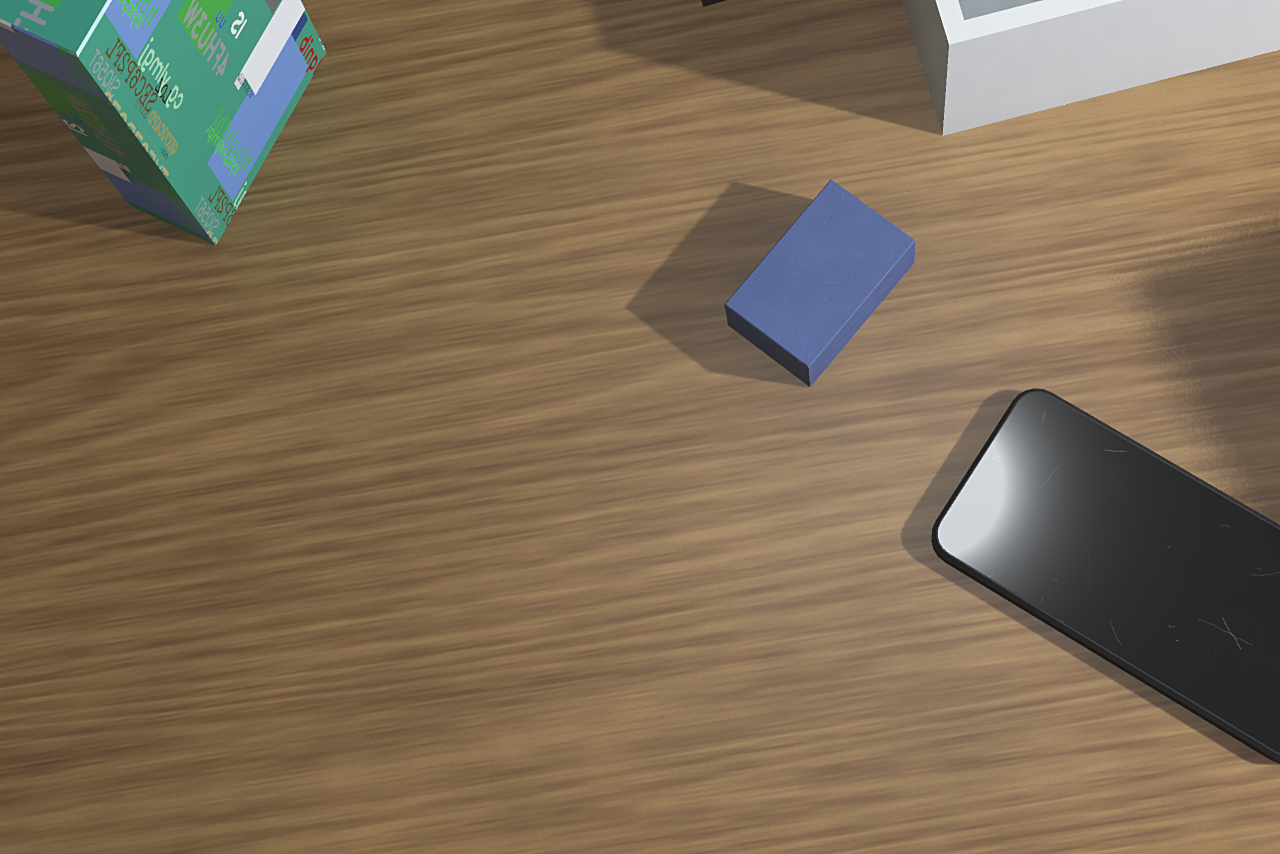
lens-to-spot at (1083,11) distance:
0.789 m.
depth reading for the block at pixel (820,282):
0.825 m.
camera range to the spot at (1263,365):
0.826 m.
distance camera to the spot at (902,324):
0.842 m.
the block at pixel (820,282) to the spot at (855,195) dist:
0.048 m.
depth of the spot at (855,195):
0.857 m.
